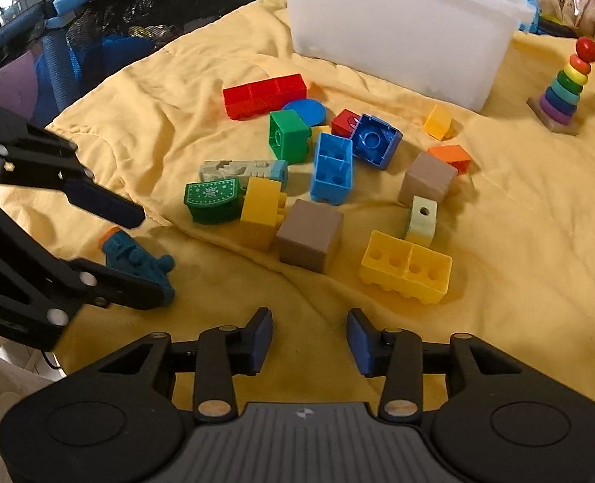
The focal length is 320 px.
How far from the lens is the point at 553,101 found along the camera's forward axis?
0.254 m

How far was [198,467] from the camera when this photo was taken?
3.9cm

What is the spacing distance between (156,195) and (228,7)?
95.7cm

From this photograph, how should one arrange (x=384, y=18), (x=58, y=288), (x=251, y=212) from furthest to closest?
(x=384, y=18) > (x=251, y=212) > (x=58, y=288)

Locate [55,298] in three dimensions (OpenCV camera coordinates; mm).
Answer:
(-94, 22, 95)

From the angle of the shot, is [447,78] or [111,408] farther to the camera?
[447,78]

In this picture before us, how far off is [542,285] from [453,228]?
0.252 feet

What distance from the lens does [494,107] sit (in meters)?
0.275

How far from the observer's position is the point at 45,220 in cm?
20.5

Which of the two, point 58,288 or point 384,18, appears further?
point 384,18

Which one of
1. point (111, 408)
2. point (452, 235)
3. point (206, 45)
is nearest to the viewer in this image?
point (111, 408)

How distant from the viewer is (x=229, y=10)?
32.34 inches

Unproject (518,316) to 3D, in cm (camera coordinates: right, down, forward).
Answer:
(13.4, 4.6, 15.6)

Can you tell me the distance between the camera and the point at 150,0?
0.730 metres

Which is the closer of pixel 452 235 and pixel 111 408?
pixel 111 408

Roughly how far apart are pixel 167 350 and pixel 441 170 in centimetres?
18.7

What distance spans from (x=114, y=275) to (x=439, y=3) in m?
0.298

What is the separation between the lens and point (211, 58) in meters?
0.325

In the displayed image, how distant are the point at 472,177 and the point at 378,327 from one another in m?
0.144

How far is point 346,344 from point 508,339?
9.8cm

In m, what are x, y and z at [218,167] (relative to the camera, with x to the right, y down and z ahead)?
(-0.054, -0.050, 0.207)

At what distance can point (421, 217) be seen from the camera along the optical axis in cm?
17.6

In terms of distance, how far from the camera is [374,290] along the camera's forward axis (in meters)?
0.170
